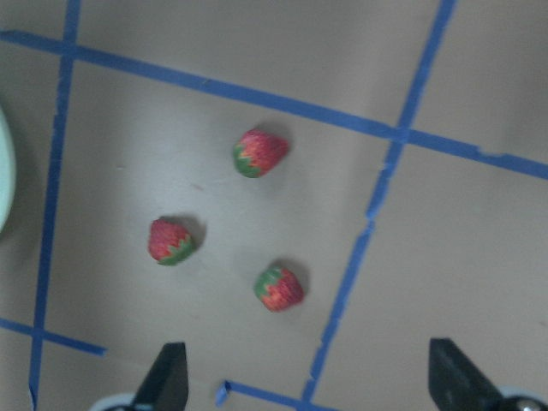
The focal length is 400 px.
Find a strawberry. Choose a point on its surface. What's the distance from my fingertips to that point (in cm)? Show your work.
Where the fingertips would meet: at (305, 350), depth ≈ 16.0 cm
Strawberry: at (259, 150), depth ≈ 25.5 cm
Ahead = object depth - fingertip depth = 25.5 - 16.0 = 9.5 cm
Right of the fingertips ≈ -2.2 cm
Down from the fingertips ≈ -9.4 cm
Straight-line distance = sqrt(ahead^2 + right^2 + down^2) = sqrt(9.5^2 + (-2.2)^2 + (-9.4)^2) = 13.5 cm
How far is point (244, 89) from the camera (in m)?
0.271
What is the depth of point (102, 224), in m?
0.308
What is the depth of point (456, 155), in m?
0.270
